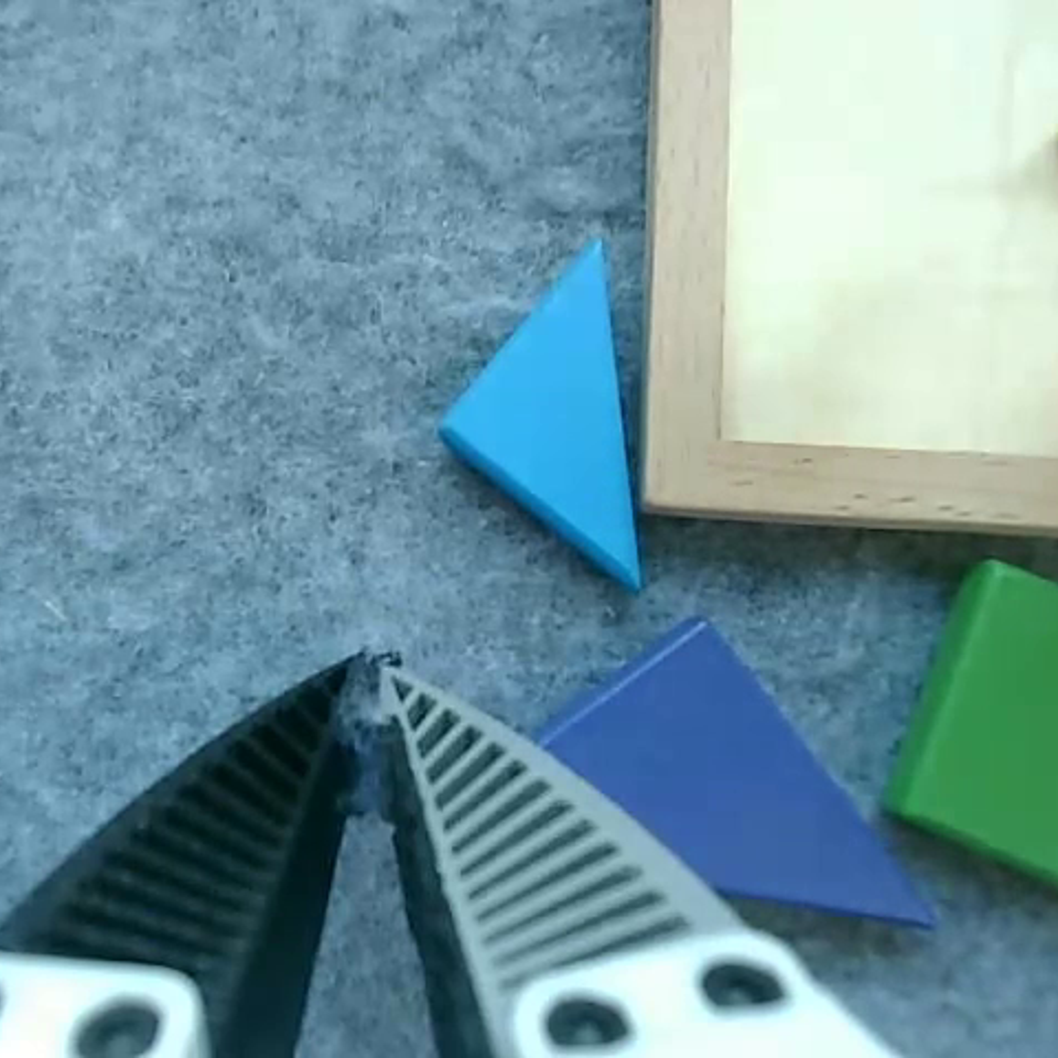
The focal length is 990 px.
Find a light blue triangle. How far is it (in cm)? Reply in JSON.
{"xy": [558, 430], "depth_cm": 12.7}
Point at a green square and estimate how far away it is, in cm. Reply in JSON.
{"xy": [1023, 728], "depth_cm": 11.9}
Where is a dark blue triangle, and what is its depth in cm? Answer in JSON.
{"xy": [721, 772], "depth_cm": 11.9}
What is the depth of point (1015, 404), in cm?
13.0
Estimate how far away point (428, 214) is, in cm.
14.1
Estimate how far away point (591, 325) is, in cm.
12.9
